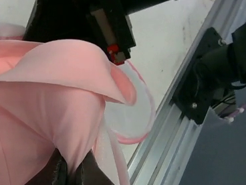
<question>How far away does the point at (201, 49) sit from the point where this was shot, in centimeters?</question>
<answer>Roughly 49.2 cm from the viewpoint.</answer>
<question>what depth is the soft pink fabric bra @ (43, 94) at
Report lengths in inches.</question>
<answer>4.8 in.</answer>
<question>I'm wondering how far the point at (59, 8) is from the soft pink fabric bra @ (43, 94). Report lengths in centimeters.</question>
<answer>Around 7.6 cm, point to point.</answer>
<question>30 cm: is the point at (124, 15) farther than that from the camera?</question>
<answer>No.</answer>
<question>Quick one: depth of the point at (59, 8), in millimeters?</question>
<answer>That's 172 mm.</answer>
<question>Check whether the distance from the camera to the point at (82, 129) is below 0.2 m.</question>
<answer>Yes.</answer>
